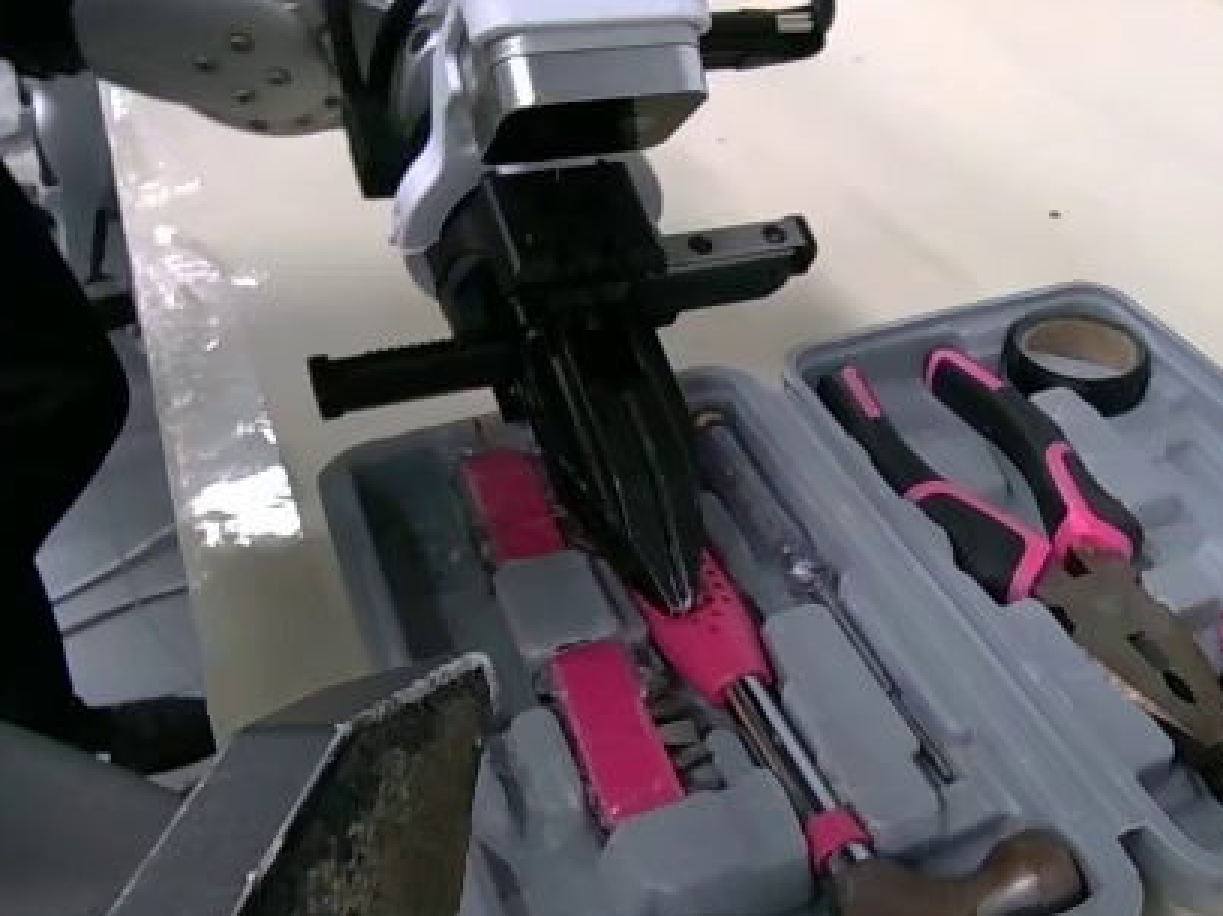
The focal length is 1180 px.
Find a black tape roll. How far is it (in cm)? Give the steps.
Pixel: (1089, 355)
Endpoints: (1008, 338), (1149, 382)
Size in the image = sqrt((1149 - 1008)^2 + (382 - 338)^2) = 148 px
Actual size: about 4.2 cm
Distance from the camera = focal length * actual size / size in the image = 1180 * 4.2 / 148 = 33.5 cm
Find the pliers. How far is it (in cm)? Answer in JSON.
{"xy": [1080, 572], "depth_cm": 28.1}
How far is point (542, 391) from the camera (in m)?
0.271
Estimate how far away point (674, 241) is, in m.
0.276
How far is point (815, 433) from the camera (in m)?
0.313
